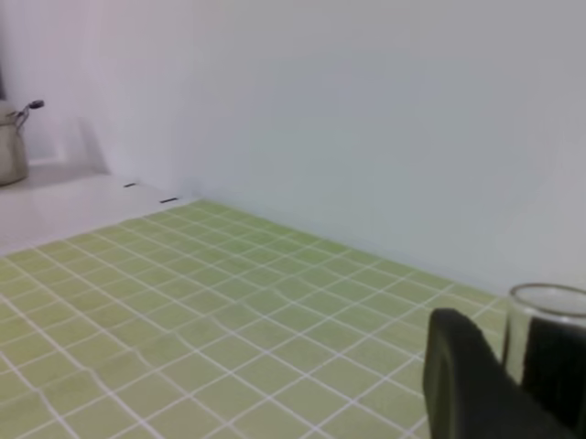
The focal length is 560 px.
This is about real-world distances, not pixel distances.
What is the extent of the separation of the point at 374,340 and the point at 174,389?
173 mm

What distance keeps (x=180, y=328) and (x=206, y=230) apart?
0.886 feet

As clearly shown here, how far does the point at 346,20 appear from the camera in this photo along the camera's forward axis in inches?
24.16

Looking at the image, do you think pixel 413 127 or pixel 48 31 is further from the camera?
pixel 48 31

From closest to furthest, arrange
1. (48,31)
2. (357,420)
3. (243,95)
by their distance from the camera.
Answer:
(357,420) < (243,95) < (48,31)

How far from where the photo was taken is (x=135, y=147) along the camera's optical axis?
103.7cm

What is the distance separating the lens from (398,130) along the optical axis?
600mm

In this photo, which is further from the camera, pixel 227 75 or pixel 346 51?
pixel 227 75

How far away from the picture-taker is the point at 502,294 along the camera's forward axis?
0.55 meters

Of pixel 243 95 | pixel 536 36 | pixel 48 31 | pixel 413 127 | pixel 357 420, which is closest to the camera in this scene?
pixel 357 420

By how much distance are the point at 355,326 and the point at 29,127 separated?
115.0 centimetres

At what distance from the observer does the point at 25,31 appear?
128.2 centimetres

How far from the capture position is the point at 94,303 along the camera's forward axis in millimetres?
566

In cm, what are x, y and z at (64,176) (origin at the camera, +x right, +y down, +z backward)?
(-44.1, -11.8, -113.2)

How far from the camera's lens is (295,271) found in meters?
0.62

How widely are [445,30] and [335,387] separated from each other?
0.35m

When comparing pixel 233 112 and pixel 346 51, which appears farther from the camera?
pixel 233 112

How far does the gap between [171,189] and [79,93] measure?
1.167 feet

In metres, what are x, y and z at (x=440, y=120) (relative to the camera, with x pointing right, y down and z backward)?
(0.158, -0.115, -0.560)

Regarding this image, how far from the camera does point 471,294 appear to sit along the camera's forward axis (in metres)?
0.56

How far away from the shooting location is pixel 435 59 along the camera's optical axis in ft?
1.80

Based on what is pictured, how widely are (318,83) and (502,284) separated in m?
0.31

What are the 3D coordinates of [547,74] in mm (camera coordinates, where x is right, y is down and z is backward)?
(223, -136, -475)
